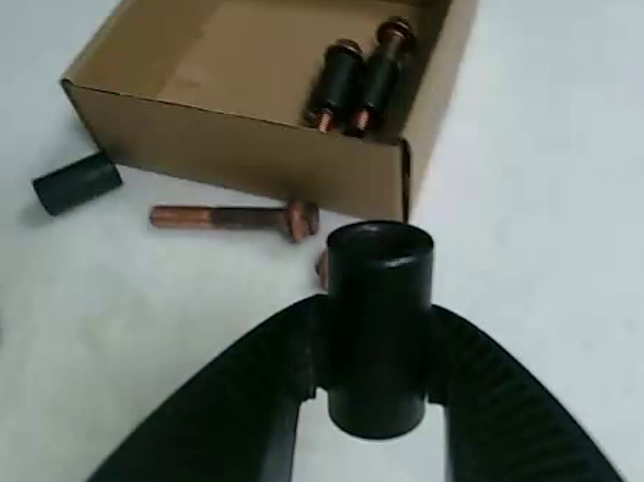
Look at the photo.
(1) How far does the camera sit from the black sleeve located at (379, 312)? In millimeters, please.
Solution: 121mm
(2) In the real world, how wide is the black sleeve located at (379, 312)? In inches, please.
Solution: 0.8in
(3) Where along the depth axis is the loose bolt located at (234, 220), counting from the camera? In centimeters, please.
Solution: 28.3cm
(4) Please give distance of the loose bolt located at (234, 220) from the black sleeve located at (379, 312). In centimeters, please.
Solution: 17.7cm
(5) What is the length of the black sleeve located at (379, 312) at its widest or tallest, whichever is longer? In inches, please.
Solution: 1.7in
